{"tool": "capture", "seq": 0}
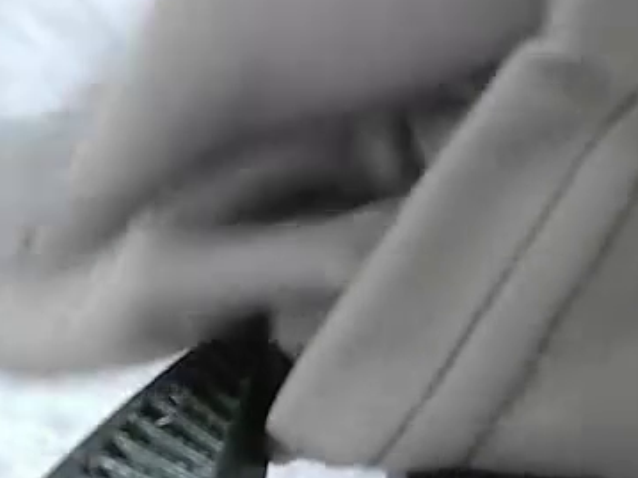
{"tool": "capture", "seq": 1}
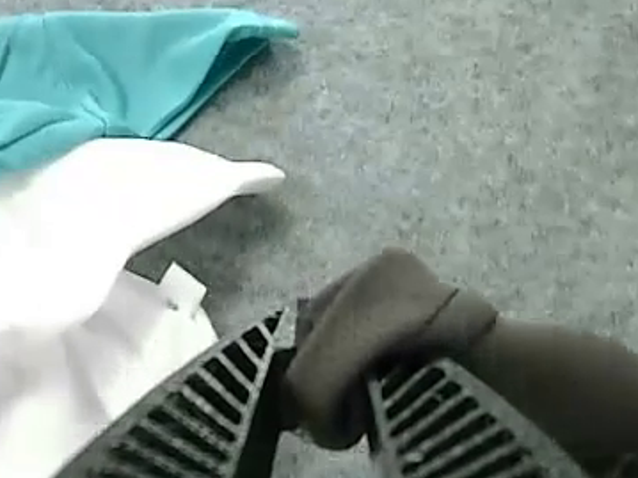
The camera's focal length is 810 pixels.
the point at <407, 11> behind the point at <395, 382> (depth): 8.4 inches
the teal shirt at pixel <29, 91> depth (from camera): 12.1 inches
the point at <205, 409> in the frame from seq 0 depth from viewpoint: 4.0 inches
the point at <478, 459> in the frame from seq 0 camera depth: 3.6 inches
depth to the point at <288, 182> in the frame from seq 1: 11.6 inches
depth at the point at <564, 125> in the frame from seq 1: 11.7 inches
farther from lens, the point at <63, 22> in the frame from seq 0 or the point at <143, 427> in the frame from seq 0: the point at <63, 22> in the frame from seq 0
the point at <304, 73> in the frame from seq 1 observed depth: 12.5 inches
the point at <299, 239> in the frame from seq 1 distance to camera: 11.2 inches
